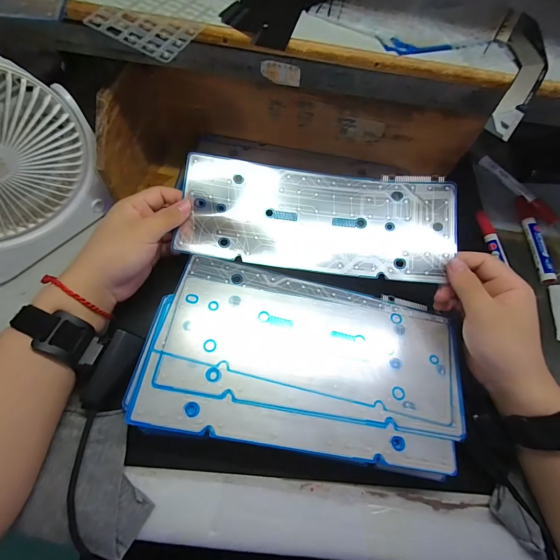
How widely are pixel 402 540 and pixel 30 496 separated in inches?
12.94

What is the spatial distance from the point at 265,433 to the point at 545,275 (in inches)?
16.44

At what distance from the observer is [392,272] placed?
308mm

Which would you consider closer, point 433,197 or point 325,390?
point 325,390

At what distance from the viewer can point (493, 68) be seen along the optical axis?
0.814 ft

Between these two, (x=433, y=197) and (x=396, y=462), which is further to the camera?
(x=433, y=197)

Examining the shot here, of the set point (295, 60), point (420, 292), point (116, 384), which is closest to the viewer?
point (295, 60)

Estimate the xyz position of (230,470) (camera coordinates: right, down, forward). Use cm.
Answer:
(-4.7, 18.1, 28.7)

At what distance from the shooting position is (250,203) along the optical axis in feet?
1.074

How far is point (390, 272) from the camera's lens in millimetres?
309

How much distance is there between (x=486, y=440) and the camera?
0.283 meters

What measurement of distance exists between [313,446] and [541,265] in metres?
0.395

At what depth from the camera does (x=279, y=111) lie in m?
0.399

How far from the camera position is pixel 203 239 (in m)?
0.312

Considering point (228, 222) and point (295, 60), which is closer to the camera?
point (295, 60)

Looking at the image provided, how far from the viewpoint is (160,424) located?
25.5 centimetres

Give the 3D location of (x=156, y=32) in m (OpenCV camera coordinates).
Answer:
(-0.095, -0.190, 0.233)

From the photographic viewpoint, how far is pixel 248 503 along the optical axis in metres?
0.273

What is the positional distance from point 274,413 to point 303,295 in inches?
4.60

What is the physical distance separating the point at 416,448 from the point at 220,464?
7.06 inches

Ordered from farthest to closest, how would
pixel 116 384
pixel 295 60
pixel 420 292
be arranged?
pixel 420 292 → pixel 116 384 → pixel 295 60

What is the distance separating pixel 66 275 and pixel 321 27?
0.309m

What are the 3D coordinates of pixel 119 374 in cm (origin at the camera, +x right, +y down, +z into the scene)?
(-15.4, 9.1, 29.2)
